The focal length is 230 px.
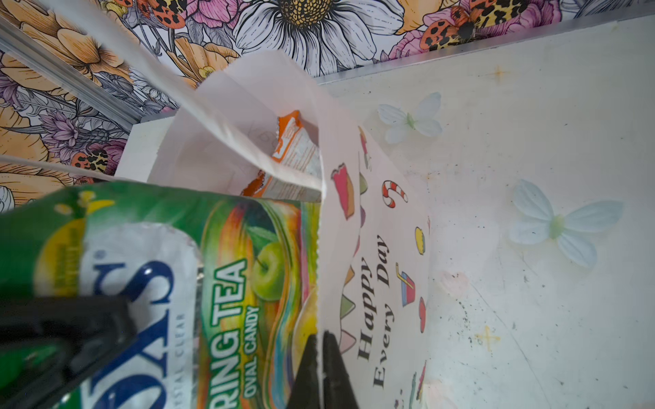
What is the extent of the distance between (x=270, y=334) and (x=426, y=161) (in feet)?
1.156

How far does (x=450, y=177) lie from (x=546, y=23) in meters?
0.311

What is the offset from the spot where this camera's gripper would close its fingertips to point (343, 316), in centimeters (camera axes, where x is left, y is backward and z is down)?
(-1.1, -1.1, -0.8)

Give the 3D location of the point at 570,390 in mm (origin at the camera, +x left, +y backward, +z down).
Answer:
(-263, -240, 171)

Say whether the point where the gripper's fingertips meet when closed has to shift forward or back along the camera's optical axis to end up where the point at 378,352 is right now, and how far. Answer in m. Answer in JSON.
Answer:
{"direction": "forward", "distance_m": 0.038}

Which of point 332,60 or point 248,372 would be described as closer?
point 248,372

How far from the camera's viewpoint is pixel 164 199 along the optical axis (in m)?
0.081

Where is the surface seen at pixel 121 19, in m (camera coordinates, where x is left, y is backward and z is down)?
(0.388, -0.447, -0.359)

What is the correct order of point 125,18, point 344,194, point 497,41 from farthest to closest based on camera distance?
point 125,18 > point 497,41 > point 344,194

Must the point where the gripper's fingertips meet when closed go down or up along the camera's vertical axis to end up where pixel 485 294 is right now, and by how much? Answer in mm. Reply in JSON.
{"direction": "down", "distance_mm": 42}

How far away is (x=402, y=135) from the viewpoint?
15.30 inches

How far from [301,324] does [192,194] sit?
0.221ft

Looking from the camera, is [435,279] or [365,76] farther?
[365,76]

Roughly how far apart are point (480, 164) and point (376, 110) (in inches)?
7.51

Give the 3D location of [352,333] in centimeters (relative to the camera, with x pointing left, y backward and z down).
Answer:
(-1.5, -11.1, 5.3)

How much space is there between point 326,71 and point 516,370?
563 millimetres

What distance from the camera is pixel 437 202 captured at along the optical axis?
33.8cm

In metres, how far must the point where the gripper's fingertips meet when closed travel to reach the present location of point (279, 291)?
0.027

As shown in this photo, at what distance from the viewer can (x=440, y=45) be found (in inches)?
16.98

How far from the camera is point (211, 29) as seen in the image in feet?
1.458

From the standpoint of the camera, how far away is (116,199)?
74 millimetres

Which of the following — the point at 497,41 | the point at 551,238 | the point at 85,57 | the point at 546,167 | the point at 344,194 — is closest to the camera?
the point at 344,194

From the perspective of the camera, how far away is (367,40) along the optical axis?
0.434 metres

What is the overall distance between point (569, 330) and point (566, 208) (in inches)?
5.34

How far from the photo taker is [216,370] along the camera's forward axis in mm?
80

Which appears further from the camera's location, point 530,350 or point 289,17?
point 289,17

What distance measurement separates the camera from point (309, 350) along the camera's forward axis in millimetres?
78
